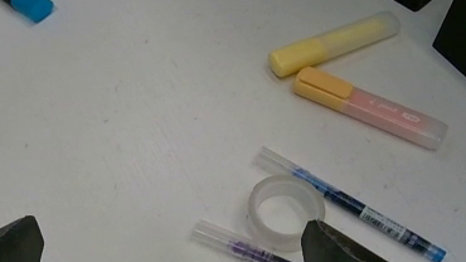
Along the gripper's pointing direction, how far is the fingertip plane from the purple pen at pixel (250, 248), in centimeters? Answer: 9.1 cm
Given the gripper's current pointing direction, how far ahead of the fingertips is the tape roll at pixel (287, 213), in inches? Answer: 4.5 in
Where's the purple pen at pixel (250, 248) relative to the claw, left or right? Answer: right
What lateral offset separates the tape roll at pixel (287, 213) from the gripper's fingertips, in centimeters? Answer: right: 7.2 cm
